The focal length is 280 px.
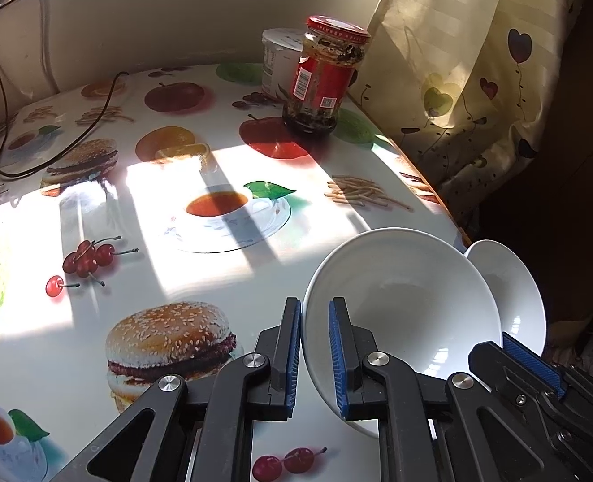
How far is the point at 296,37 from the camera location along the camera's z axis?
0.29m

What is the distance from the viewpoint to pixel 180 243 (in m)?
0.19

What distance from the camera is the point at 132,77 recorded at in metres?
0.31

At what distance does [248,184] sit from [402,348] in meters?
0.18

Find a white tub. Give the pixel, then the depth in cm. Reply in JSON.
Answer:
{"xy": [280, 59], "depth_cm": 27.8}

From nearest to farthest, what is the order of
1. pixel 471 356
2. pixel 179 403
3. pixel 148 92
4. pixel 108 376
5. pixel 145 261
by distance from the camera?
pixel 179 403, pixel 471 356, pixel 108 376, pixel 145 261, pixel 148 92

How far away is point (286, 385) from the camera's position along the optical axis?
2.86 inches

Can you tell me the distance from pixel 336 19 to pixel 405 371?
304 mm

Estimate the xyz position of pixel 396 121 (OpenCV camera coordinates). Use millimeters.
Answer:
(171, -209, 424)

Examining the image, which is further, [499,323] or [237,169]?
[237,169]

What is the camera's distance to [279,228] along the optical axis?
221 mm

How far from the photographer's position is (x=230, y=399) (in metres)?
0.06

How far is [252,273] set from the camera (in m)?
0.19

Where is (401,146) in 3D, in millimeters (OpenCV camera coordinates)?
(185, -167, 443)

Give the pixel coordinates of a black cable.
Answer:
[63, 153]

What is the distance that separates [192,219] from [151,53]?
0.34 meters

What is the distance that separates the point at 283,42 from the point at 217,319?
307mm

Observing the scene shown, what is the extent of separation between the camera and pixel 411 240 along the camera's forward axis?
0.488 feet

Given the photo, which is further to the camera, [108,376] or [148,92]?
[148,92]
